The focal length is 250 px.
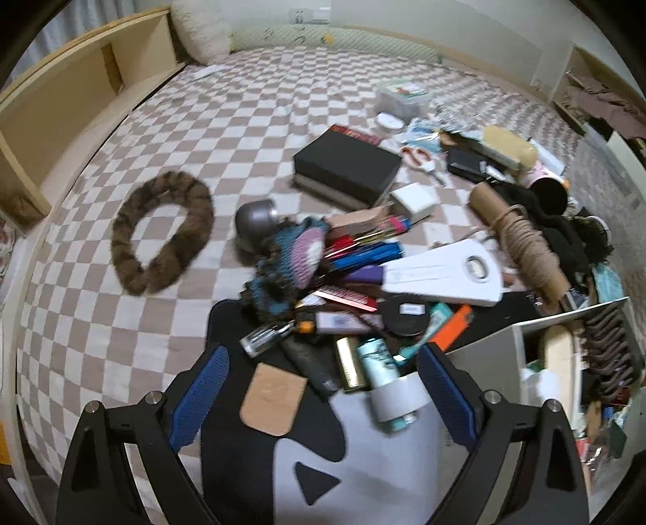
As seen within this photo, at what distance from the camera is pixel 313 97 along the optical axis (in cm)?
41.4

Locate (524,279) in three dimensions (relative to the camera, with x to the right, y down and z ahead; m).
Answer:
(0.259, 0.004, 0.237)

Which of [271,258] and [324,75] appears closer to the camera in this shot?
[271,258]

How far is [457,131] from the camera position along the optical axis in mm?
331

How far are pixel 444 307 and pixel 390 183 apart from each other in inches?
6.23

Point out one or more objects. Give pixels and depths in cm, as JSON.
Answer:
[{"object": "checkered bedspread", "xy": [250, 121], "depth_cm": 36.2}]

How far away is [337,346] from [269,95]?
501 millimetres

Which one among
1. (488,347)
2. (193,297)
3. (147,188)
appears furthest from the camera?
(147,188)

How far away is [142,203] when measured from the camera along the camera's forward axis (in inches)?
9.31

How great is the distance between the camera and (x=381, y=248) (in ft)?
0.768

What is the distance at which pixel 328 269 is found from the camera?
21.0cm

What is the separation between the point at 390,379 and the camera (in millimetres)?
171

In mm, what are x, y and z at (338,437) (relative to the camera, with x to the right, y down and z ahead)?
(14, 125, 162)

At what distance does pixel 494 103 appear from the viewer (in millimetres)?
522

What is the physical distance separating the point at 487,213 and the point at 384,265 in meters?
0.179

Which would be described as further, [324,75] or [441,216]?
[324,75]

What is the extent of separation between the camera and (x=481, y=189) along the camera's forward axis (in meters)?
0.266

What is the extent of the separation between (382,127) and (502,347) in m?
0.391
